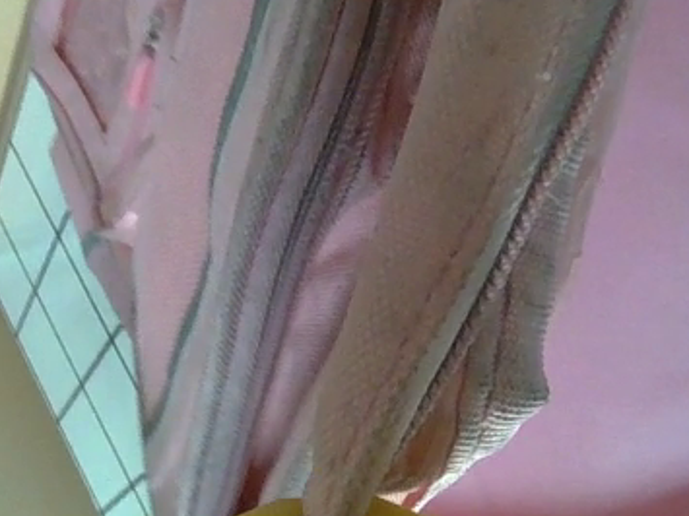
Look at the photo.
Let me know the depth of the surface at 589,313. Answer in centimeters. Answer: Looks like 25 cm.
What's the depth of the surface at 121,334 in this frame, in centimeters? Answer: It's 58 cm away.
Which is nearer to the camera, would you say: the surface at 6,388 or the surface at 474,272? Answer: The surface at 474,272 is closer.
Taking the surface at 629,212 as the closer one, how much farther is the surface at 20,187, in centimeters? Answer: About 41 cm further away.
What's the as-the-crow-flies distance from the surface at 6,388 to the surface at 20,187, in centimeters? Answer: About 27 cm, straight-line.
camera to the surface at 51,468 distance pls
Answer in centimeters. Answer: Its depth is about 79 cm.
